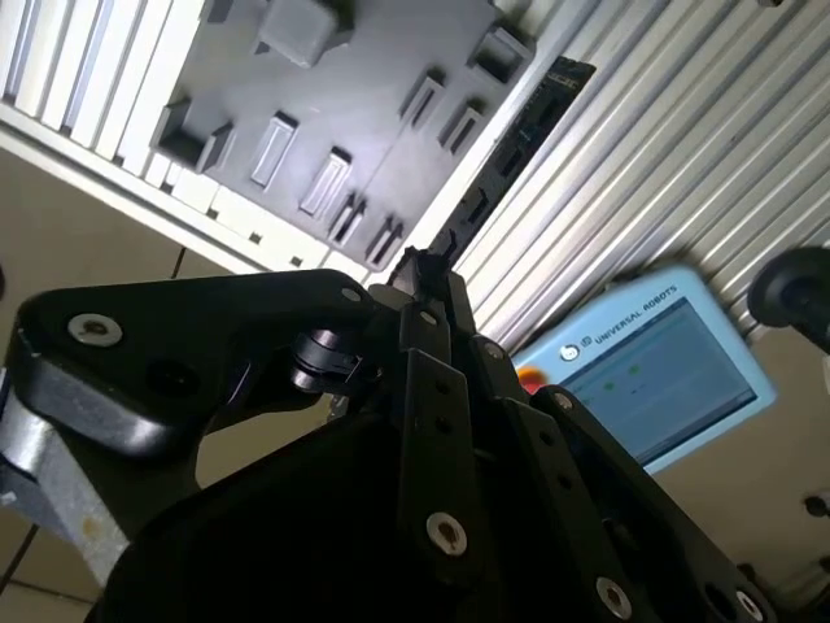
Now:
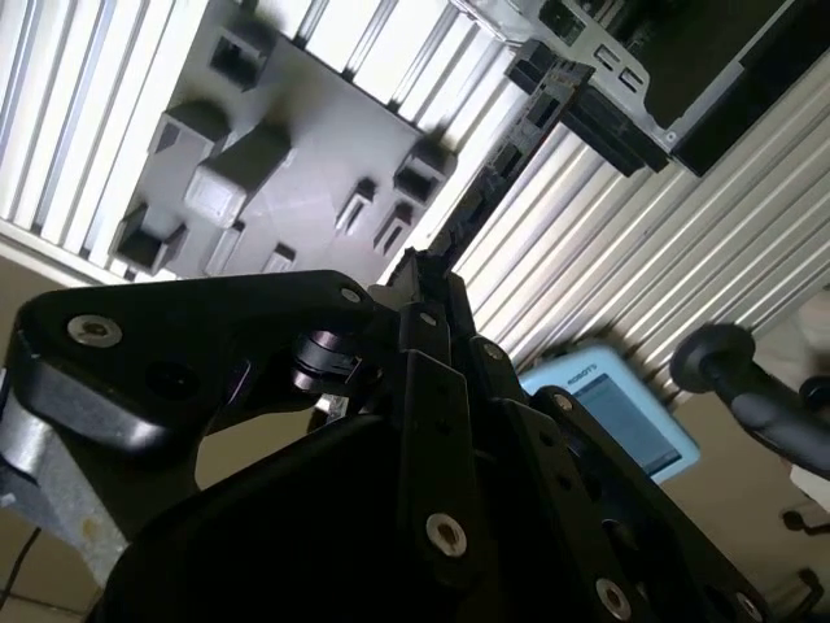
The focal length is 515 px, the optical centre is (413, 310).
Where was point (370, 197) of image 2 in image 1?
[441, 84]
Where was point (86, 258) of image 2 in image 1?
[119, 165]
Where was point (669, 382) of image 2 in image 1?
[746, 314]
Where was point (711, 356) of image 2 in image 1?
[795, 282]
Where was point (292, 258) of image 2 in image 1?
[349, 162]
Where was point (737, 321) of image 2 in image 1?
[825, 244]
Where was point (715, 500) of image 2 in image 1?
[735, 487]
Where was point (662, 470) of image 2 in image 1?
[732, 413]
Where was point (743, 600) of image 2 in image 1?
on the gripper
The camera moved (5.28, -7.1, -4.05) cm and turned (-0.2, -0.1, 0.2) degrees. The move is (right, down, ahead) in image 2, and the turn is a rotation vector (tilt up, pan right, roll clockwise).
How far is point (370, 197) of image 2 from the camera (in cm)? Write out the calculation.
Match in image 1: (441, 84)
Lens distortion: small
With the camera's turn undone = (441, 84) rotated by (0.2, 0.1, -0.2) degrees = (441, 82)
Disparity in y = 82 - 197 = -115 px
Pixels from centre = 82 - 310 = -228 px
Depth = (focal length * move down - pixels from centre * move ahead) / disparity = (515 * (-7.1) - (-228) * (-4.05)) / (-115) = (-3656.5 - 923.4) / (-115) = -4579.9 / (-115) = 39.8 cm
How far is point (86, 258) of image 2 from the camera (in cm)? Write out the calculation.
Match in image 1: (119, 165)
Lens distortion: small
With the camera's turn undone = (119, 165) rotated by (0.2, 0.1, -0.2) degrees = (119, 164)
Disparity in y = 164 - 258 = -94 px
Pixels from centre = 164 - 310 = -146 px
Depth = (focal length * move down - pixels from centre * move ahead) / disparity = (515 * (-7.1) - (-146) * (-4.05)) / (-94) = (-3656.5 - 591.3) / (-94) = -4247.8 / (-94) = 45.2 cm
